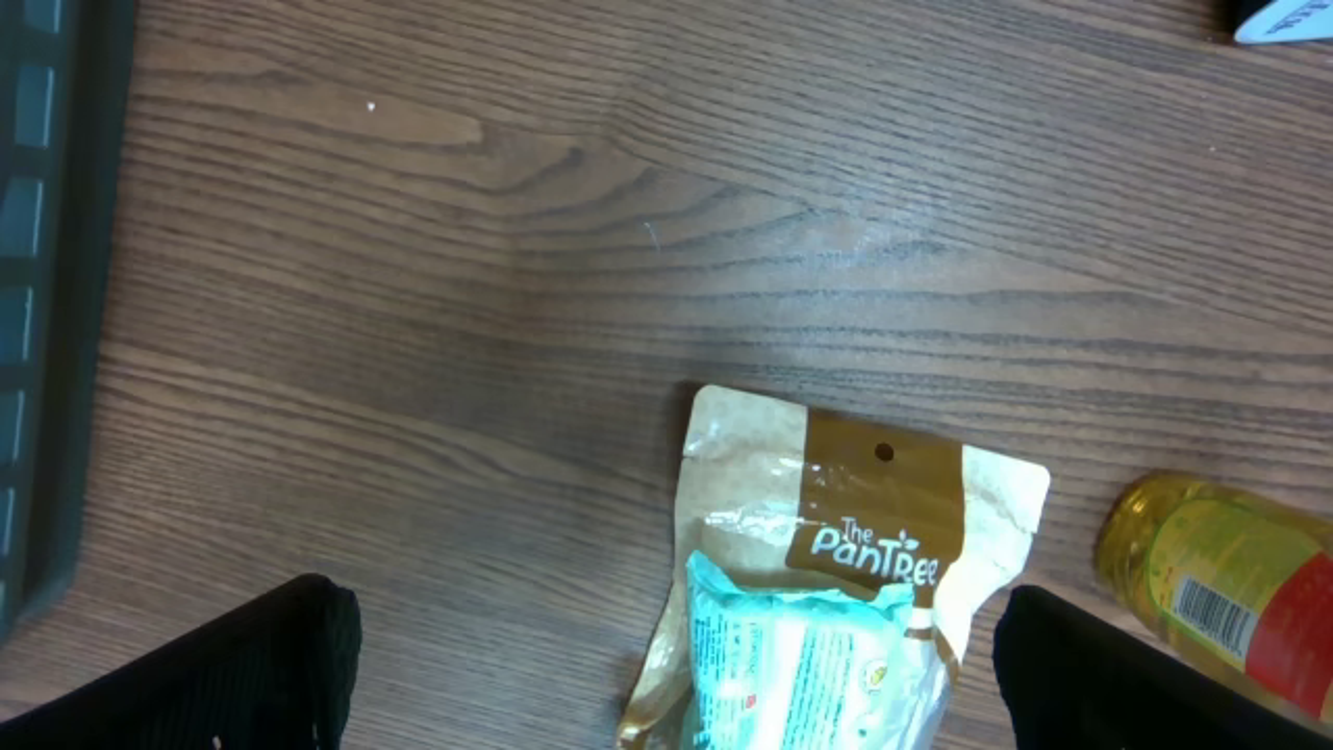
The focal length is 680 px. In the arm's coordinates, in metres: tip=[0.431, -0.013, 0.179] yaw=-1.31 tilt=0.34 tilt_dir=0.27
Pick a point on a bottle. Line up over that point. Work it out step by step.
Bottle: pixel (1215, 561)
Going straight down, the gripper lands at: (667, 405)
Offset right in the image ~ 0.191 m
Offset up in the image ~ -0.045 m
Image right, in the arm's axes = (cos(yaw), sin(yaw)) = (cos(-1.31), sin(-1.31)) = (0.258, -0.966)
Image up, in the arm's axes = (-sin(yaw), cos(yaw)) = (0.966, 0.258)
Move = offset right * image right + offset up * image up = 0.191 * (0.258, -0.966) + (-0.045) * (0.966, 0.258) = (0.006, -0.196) m
New position = tip + move = (0.431, -0.013) + (0.006, -0.196) = (0.437, -0.209) m
Length of the move = sqrt(0.006**2 + (-0.196)**2) = 0.196 m
Lined up to begin with (within 0.02 m)? 0.196 >= 0.02, so no
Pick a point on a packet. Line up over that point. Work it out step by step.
Packet: pixel (830, 501)
Going straight down, the gripper lands at: (667, 405)
Offset right in the image ~ 0.060 m
Offset up in the image ~ -0.028 m
Image right, in the arm's axes = (cos(yaw), sin(yaw)) = (cos(-1.31), sin(-1.31)) = (0.258, -0.966)
Image up, in the arm's axes = (-sin(yaw), cos(yaw)) = (0.966, 0.258)
Move = offset right * image right + offset up * image up = 0.060 * (0.258, -0.966) + (-0.028) * (0.966, 0.258) = (-0.012, -0.065) m
New position = tip + move = (0.431, -0.013) + (-0.012, -0.065) = (0.419, -0.078) m
Length of the move = sqrt((-0.012)**2 + (-0.065)**2) = 0.066 m
Lined up to begin with (within 0.02 m)? 0.066 >= 0.02, so no
